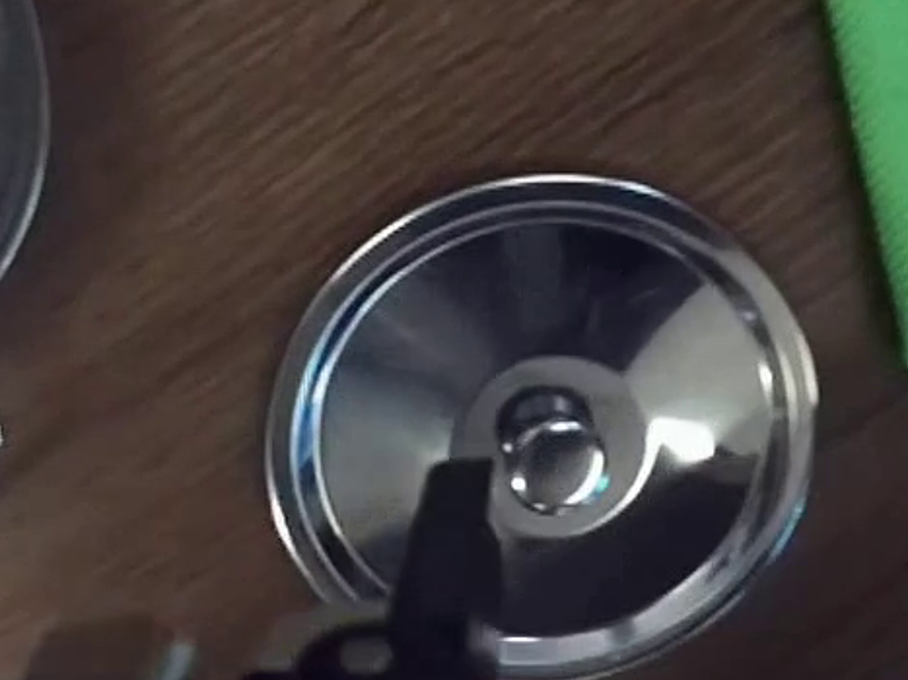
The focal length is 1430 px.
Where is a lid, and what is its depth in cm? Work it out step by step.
Location: (551, 335)
Edges: (308, 315), (792, 526)
Size in pixels = √((792 - 308)² + (526 - 315)²) = 528 px
Real size ≈ 9.4 cm
Distance = focal length · real size / size in pixels = 1430 · 9.4 / 528 = 25.5 cm
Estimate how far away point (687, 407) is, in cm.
25.2
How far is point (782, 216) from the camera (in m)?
0.247
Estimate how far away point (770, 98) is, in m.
0.239
